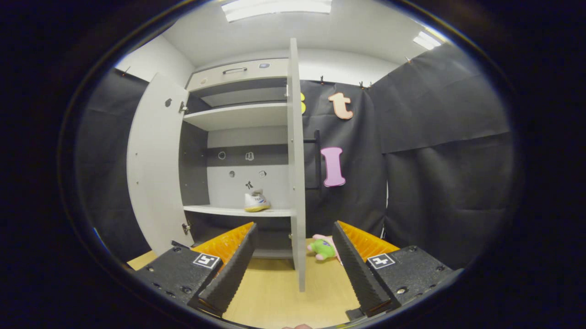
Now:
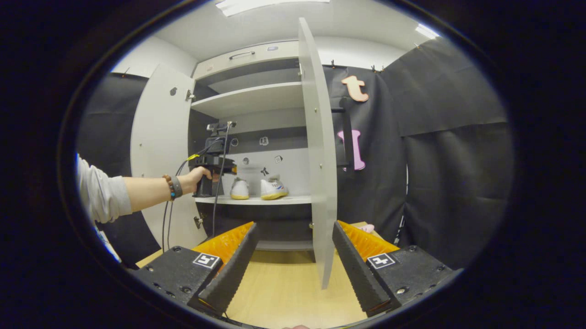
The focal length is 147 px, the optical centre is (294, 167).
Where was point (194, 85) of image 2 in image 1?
[188, 96]
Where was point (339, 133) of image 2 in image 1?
[322, 150]
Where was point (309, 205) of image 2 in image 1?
[288, 218]
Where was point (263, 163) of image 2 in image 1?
[247, 177]
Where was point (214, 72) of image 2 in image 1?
[207, 86]
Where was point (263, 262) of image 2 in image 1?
[248, 269]
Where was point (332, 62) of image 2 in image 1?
[321, 78]
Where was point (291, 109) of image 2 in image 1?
[277, 127]
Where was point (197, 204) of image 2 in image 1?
[185, 212]
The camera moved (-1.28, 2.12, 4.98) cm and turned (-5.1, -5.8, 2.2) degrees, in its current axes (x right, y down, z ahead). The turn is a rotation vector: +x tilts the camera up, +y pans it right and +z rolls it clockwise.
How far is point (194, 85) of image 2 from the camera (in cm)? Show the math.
In image 1: (188, 96)
Lens distortion: too large to triangulate
Estimated depth ≈ 44.5 cm
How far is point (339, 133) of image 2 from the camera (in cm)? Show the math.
In image 1: (322, 150)
Lens distortion: too large to triangulate
Estimated depth ≈ 95.3 cm
